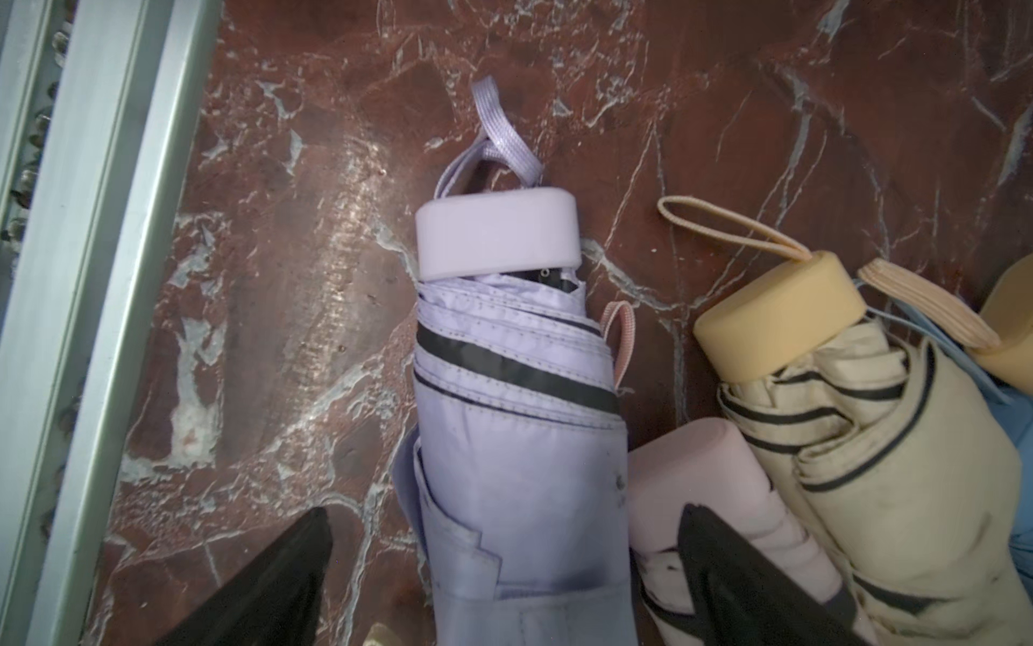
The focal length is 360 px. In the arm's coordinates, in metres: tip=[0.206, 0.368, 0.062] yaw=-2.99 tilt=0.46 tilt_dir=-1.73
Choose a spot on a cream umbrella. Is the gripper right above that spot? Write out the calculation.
Cream umbrella: pixel (872, 448)
Where the gripper would land: (508, 521)
Gap right in the image: about 0.115 m
Gap up in the image: about 0.013 m
Image right, in the arm's axes = (cos(yaw), sin(yaw)) = (cos(-2.99), sin(-2.99)) = (-0.989, -0.151)
Image up, in the arm's axes = (-sin(yaw), cos(yaw)) = (0.151, -0.989)
Move = gap right * image right + gap up * image up = 0.115 * (-0.989, -0.151) + 0.013 * (0.151, -0.989) = (-0.112, -0.030) m
New position = tip + move = (0.206, 0.368) + (-0.112, -0.030) = (0.094, 0.338) m
Length of the move = sqrt((-0.112)^2 + (-0.030)^2) = 0.116 m
Lined up (within 0.02 m)? 0.116 >= 0.02, so no
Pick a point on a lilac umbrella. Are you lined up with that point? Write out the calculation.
Lilac umbrella: pixel (519, 425)
Where the gripper would land: (508, 521)
Gap right in the image: about 0.003 m
Gap up in the image: about 0.024 m
Image right, in the arm's axes = (cos(yaw), sin(yaw)) = (cos(-2.99), sin(-2.99)) = (-0.989, -0.151)
Image up, in the arm's axes = (-sin(yaw), cos(yaw)) = (0.151, -0.989)
Move = gap right * image right + gap up * image up = 0.003 * (-0.989, -0.151) + 0.024 * (0.151, -0.989) = (0.001, -0.024) m
New position = tip + move = (0.206, 0.368) + (0.001, -0.024) = (0.207, 0.344) m
Length of the move = sqrt(0.001^2 + (-0.024)^2) = 0.024 m
Lined up (within 0.02 m)? 0.024 >= 0.02, so no
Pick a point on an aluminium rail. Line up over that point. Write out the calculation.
Aluminium rail: pixel (100, 279)
Where the gripper would land: (508, 521)
Gap right in the image: about -0.145 m
Gap up in the image: about 0.063 m
Image right, in the arm's axes = (cos(yaw), sin(yaw)) = (cos(-2.99), sin(-2.99)) = (-0.989, -0.151)
Image up, in the arm's axes = (-sin(yaw), cos(yaw)) = (0.151, -0.989)
Move = gap right * image right + gap up * image up = -0.145 * (-0.989, -0.151) + 0.063 * (0.151, -0.989) = (0.153, -0.040) m
New position = tip + move = (0.206, 0.368) + (0.153, -0.040) = (0.359, 0.328) m
Length of the move = sqrt(0.153^2 + (-0.040)^2) = 0.158 m
Lined up before the move (within 0.02 m)? 0.158 >= 0.02, so no
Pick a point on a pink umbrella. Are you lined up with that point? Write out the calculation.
Pink umbrella: pixel (710, 463)
Where the gripper would land: (508, 521)
Gap right in the image: about 0.067 m
Gap up in the image: about 0.007 m
Image right, in the arm's axes = (cos(yaw), sin(yaw)) = (cos(-2.99), sin(-2.99)) = (-0.989, -0.151)
Image up, in the arm's axes = (-sin(yaw), cos(yaw)) = (0.151, -0.989)
Move = gap right * image right + gap up * image up = 0.067 * (-0.989, -0.151) + 0.007 * (0.151, -0.989) = (-0.065, -0.017) m
New position = tip + move = (0.206, 0.368) + (-0.065, -0.017) = (0.141, 0.351) m
Length of the move = sqrt((-0.065)^2 + (-0.017)^2) = 0.067 m
Lined up (within 0.02 m)? 0.067 >= 0.02, so no
